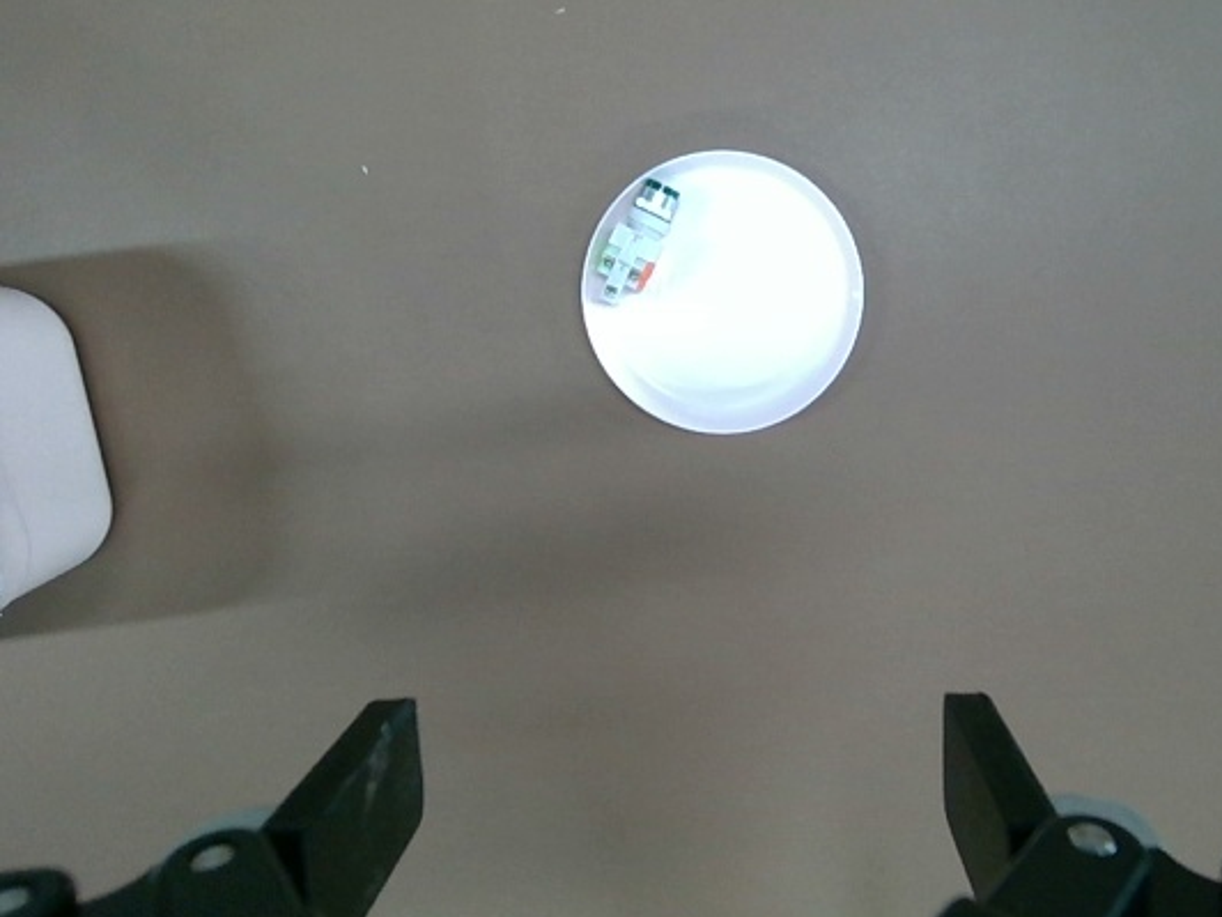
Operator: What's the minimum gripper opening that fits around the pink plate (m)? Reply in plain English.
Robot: Close to 0.186 metres.
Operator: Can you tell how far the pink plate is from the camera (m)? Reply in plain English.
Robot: Roughly 0.599 metres.
